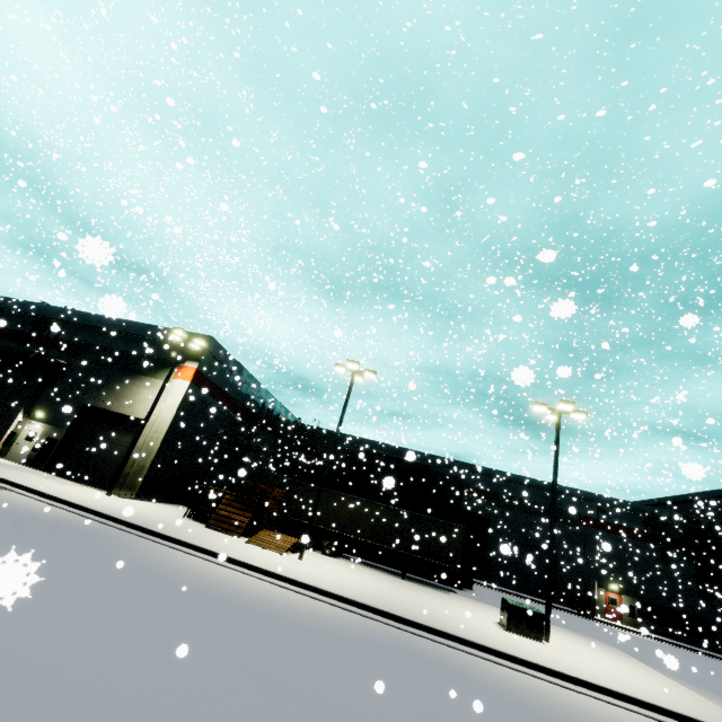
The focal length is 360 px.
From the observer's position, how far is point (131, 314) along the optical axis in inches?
232

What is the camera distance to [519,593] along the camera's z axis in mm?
33312

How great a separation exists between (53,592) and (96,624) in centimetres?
151

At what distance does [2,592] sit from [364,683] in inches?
333

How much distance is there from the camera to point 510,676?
969 centimetres

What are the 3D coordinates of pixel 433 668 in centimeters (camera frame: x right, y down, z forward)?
(174, 734, 862)

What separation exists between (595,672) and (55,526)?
17.9 meters

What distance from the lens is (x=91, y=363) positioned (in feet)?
84.1

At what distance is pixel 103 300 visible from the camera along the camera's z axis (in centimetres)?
209

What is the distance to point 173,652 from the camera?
5879 mm

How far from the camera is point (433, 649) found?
10109mm

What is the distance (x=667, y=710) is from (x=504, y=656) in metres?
4.24

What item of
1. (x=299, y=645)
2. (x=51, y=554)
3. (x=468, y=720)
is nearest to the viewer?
(x=468, y=720)

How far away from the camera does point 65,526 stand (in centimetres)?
1180

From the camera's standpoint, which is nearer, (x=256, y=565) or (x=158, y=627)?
(x=158, y=627)

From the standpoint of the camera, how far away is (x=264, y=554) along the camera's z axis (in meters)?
15.5

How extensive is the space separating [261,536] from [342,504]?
8.64m

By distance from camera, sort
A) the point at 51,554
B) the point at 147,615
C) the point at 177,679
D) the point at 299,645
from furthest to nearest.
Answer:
1. the point at 51,554
2. the point at 299,645
3. the point at 147,615
4. the point at 177,679

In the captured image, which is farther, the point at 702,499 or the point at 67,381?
the point at 702,499

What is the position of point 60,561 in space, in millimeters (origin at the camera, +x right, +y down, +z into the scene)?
(-7072, 4711, 8492)

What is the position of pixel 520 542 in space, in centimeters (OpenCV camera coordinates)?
(1604, 1820, 3628)

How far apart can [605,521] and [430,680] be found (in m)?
37.5

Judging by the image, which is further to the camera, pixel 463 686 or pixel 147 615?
pixel 463 686
